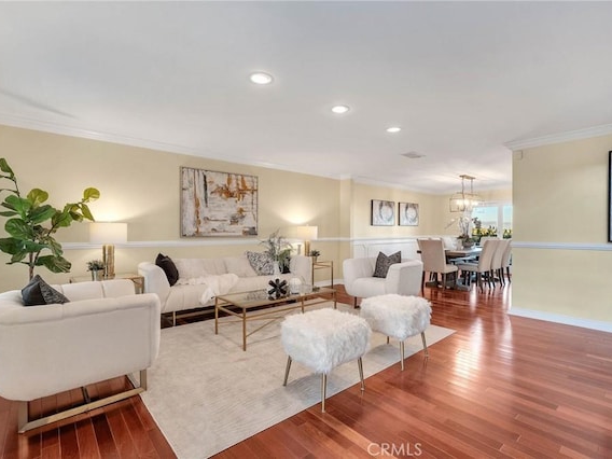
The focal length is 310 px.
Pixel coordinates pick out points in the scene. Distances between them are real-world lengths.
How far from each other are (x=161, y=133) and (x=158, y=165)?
655mm

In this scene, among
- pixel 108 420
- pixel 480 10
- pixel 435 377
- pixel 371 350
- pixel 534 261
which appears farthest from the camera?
pixel 534 261

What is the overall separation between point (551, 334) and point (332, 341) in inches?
120

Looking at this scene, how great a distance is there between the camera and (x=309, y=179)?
249 inches

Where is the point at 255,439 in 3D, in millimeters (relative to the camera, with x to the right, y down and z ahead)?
(-287, 1215, 1817)

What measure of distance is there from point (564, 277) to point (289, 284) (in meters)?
3.57

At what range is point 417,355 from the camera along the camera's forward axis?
2.98 m

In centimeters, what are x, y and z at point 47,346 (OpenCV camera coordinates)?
(-153, 69, 189)

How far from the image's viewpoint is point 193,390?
236cm

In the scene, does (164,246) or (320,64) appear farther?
(164,246)

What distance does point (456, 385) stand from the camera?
2.40m

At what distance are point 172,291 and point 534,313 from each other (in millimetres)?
4800

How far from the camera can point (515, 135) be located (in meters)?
3.95

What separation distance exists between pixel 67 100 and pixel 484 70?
3659 mm

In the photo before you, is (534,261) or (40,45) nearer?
(40,45)

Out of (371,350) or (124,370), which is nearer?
(124,370)

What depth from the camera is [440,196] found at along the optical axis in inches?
380

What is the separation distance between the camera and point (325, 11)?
1.72m

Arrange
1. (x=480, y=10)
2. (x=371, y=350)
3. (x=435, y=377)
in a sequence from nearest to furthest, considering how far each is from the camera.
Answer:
1. (x=480, y=10)
2. (x=435, y=377)
3. (x=371, y=350)

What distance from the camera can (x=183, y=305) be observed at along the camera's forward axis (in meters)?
3.98

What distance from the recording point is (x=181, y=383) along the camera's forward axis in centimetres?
247

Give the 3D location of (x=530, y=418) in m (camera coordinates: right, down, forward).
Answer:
(1.45, 1.22, 1.96)

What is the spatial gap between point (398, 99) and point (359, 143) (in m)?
1.53
